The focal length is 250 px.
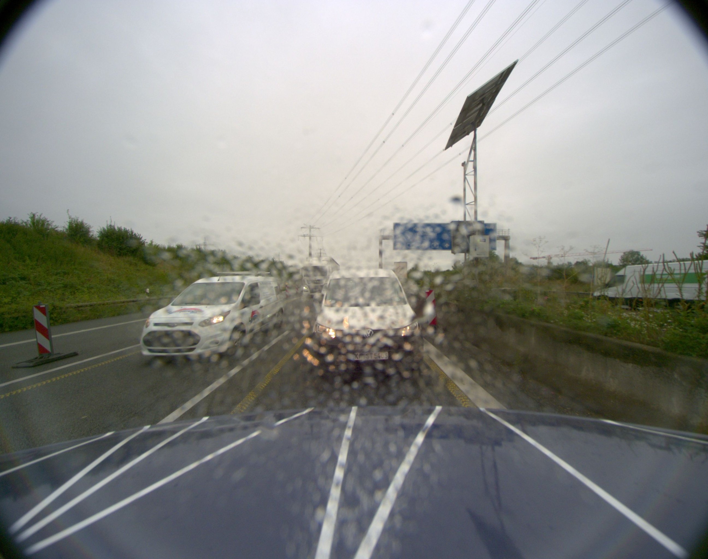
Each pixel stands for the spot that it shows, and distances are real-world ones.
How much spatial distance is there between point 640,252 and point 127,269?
12622 cm

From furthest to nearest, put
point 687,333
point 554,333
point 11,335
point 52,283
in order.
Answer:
point 52,283 → point 11,335 → point 554,333 → point 687,333

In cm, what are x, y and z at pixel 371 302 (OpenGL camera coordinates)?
(36, -44, -562)

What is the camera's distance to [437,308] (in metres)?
8.65

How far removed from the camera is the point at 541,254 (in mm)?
4648

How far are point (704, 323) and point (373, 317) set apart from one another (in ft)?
11.5

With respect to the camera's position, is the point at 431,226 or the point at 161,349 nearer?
the point at 161,349

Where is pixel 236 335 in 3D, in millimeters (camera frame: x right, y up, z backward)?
(-2582, -1165, -5407)

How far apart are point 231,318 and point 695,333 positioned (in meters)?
6.50

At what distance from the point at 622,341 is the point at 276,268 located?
229ft

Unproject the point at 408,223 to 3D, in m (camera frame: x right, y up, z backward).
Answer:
(8.20, 9.14, -38.62)

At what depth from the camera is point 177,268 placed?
29740mm

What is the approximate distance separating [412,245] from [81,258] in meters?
35.8

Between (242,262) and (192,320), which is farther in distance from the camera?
(242,262)

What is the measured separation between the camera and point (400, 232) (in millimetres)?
38623

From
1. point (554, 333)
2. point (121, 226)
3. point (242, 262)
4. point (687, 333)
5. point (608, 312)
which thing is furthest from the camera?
point (242, 262)

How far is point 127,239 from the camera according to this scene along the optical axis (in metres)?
24.8

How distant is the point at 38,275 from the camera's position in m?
15.0

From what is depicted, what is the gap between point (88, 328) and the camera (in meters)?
10.0

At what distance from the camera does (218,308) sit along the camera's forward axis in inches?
267

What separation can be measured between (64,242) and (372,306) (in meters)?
28.1

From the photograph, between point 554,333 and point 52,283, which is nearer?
point 554,333

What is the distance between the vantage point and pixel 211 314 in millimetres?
5302
